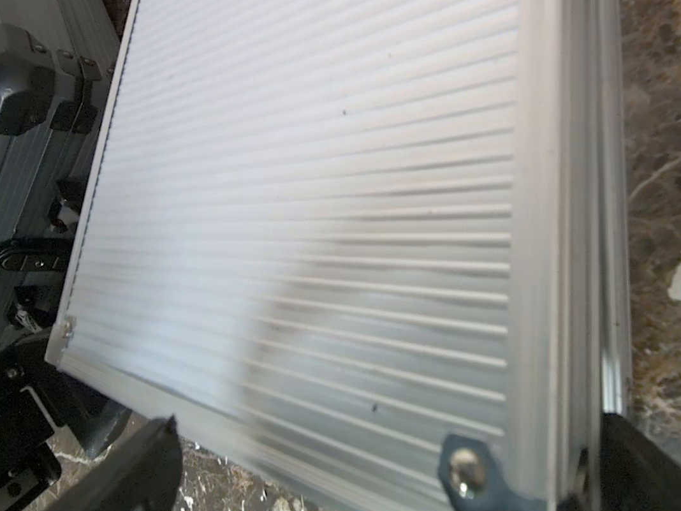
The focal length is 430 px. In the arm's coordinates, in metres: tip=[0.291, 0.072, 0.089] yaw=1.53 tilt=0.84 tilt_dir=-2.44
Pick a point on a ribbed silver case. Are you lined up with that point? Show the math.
Ribbed silver case: pixel (260, 184)
Spot straight below the gripper: (516, 363)
Error right in the picture ≈ -0.052 m
Error up in the picture ≈ 0.058 m
Picture right, in the arm's axes = (cos(yaw), sin(yaw)) = (cos(1.53), sin(1.53)) = (0.041, 0.999)
Picture up, in the arm's axes = (-sin(yaw), cos(yaw)) = (-0.999, 0.041)
Move = error right × picture right + error up × picture up = -0.052 × (0.041, 0.999) + 0.058 × (-0.999, 0.041) = (-0.060, -0.050) m
Target = tip + move = (0.291, 0.072) + (-0.060, -0.050) = (0.231, 0.022) m
Distance to move = √((-0.060)² + (-0.050)²) = 0.078 m
Lined up (within 0.02 m)? 0.078 ≥ 0.02, so no
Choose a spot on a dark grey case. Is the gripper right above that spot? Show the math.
Dark grey case: pixel (22, 50)
Spot straight below the gripper: (516, 363)
Error right in the picture ≈ -0.285 m
Error up in the picture ≈ 0.155 m
Picture right, in the arm's axes = (cos(yaw), sin(yaw)) = (cos(1.53), sin(1.53)) = (0.041, 0.999)
Picture up, in the arm's axes = (-sin(yaw), cos(yaw)) = (-0.999, 0.041)
Move = error right × picture right + error up × picture up = -0.285 × (0.041, 0.999) + 0.155 × (-0.999, 0.041) = (-0.167, -0.278) m
Target = tip + move = (0.291, 0.072) + (-0.167, -0.278) = (0.124, -0.206) m
Distance to move = √((-0.167)² + (-0.278)²) = 0.324 m
Lined up (within 0.02 m)? 0.324 ≥ 0.02, so no
